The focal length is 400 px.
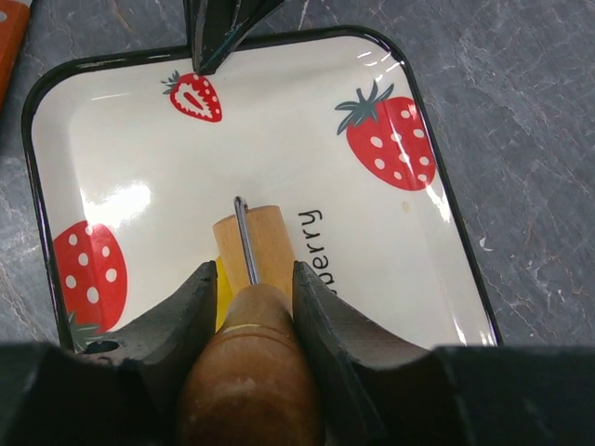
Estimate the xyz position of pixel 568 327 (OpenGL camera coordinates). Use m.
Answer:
(0.202, -0.078, -0.320)

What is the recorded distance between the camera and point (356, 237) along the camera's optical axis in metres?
0.282

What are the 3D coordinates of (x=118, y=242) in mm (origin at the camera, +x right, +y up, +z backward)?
(-110, -12, -237)

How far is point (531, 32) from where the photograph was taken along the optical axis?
0.365m

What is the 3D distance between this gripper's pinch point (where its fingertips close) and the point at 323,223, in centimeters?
13.4

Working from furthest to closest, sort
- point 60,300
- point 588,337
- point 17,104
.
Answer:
point 588,337 > point 17,104 > point 60,300

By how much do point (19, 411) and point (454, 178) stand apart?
32.3 centimetres

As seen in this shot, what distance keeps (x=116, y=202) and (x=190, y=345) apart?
195 mm

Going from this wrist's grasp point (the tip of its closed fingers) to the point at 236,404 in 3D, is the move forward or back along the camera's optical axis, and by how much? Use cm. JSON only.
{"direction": "back", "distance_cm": 7.6}

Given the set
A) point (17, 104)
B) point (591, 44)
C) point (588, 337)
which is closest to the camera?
point (17, 104)

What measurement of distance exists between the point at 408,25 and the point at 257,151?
0.170 metres

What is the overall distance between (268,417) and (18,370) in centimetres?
5.1

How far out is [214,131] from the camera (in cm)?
26.7

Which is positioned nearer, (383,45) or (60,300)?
(60,300)

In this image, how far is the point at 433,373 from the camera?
0.035 meters

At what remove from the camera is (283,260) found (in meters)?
0.218

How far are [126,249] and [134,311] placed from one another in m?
0.038

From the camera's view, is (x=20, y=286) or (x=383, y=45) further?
(x=383, y=45)

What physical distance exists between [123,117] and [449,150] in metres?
0.239

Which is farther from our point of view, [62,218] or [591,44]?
[591,44]

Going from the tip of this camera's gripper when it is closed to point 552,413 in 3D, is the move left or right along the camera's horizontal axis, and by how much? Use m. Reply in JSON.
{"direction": "right", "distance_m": 0.036}

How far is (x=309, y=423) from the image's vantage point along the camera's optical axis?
7.6 cm

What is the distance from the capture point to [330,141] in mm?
289

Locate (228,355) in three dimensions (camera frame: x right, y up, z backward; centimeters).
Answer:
(-1.5, -2.8, -8.2)

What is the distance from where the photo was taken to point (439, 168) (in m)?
0.300

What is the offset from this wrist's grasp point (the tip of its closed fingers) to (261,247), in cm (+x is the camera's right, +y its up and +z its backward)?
(-0.3, 0.5, -6.5)

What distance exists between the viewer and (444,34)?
339mm
